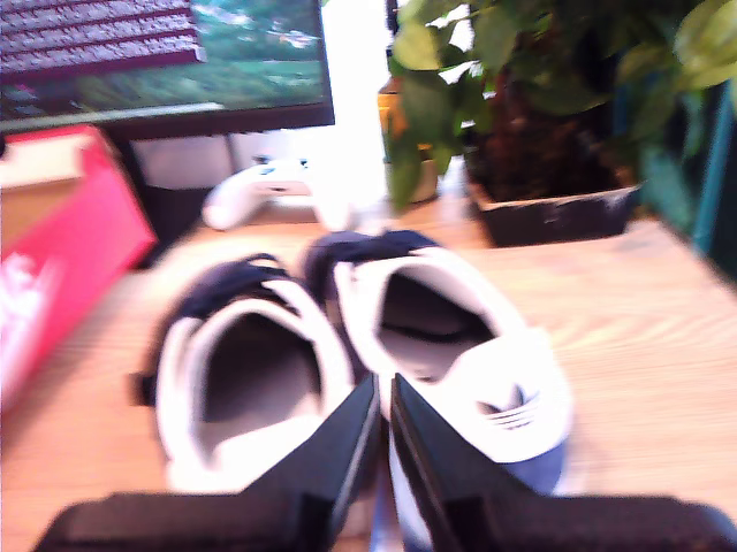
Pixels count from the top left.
Estimate the real-world distance between the shoebox at column 65, row 247 and the surface at column 122, row 82.
A string stretched from the shoebox at column 65, row 247 to the surface at column 122, row 82 would measure 154mm.
Is the shoebox at column 65, row 247 at less than 500mm from the camera? Answer yes or no.
Yes.
does the surface at column 313, row 535 sit closer to the lens than the surface at column 165, row 240 does
Answer yes or no.
Yes.
Distance from camera: which is greater, the surface at column 122, row 82 or the surface at column 47, row 455?
As for the surface at column 122, row 82 and the surface at column 47, row 455, the farther away is the surface at column 122, row 82.
I need the actual distance from the surface at column 268, row 112 to the surface at column 632, row 392, not the on-screen one.
In the real scene, the surface at column 268, row 112 and the surface at column 632, row 392 are separated by 338mm, point to point.
How much extra depth does the surface at column 268, row 112 have over the surface at column 632, row 392?
The depth gap between the surface at column 632, row 392 and the farther surface at column 268, row 112 is 146mm.
